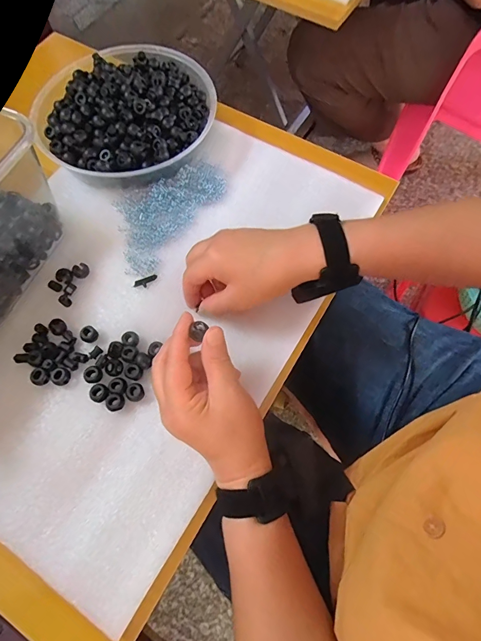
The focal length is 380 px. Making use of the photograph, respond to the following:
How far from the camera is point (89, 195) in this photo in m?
0.467

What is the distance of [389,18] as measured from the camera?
681 mm

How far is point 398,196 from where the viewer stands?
40.76 inches

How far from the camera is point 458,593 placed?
207mm

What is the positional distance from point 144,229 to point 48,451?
0.254 meters

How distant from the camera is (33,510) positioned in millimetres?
339

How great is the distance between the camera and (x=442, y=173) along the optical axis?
106.1cm

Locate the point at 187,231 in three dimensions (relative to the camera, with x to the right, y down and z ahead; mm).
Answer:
(-62, -105, 446)

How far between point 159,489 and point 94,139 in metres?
0.390

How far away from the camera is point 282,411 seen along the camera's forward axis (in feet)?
2.700

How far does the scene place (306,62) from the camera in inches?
29.04

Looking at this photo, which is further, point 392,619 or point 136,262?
point 136,262

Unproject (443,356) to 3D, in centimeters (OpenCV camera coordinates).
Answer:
(23.5, 4.1, 44.0)

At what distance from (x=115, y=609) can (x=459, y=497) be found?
0.279 m

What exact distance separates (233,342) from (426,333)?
24.4 cm

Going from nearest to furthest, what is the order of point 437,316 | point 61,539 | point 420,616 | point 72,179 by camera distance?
point 420,616 < point 61,539 < point 72,179 < point 437,316

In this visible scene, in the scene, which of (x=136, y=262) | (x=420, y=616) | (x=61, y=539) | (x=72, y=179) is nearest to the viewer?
(x=420, y=616)

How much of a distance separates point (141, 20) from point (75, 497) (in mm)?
1567

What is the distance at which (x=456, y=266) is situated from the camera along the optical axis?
1.096 ft

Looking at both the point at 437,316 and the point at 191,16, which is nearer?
the point at 437,316

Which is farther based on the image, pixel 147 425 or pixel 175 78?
pixel 175 78

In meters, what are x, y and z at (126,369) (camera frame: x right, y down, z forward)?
(-0.114, 0.049, 0.380)

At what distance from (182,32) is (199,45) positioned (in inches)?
4.86
